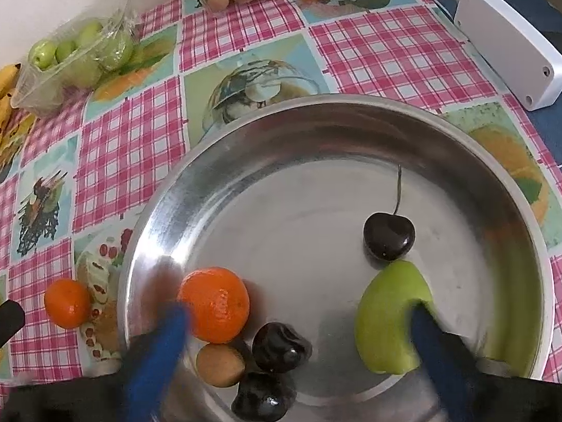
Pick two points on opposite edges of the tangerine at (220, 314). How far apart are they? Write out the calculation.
Real size ~ 4.0 cm
Edge pixels: (203, 268), (231, 341)
Size in pixels = sqrt((231 - 203)**2 + (341 - 268)**2) = 78 px
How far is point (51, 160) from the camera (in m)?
0.264
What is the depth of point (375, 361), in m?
0.129
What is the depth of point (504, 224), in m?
0.143
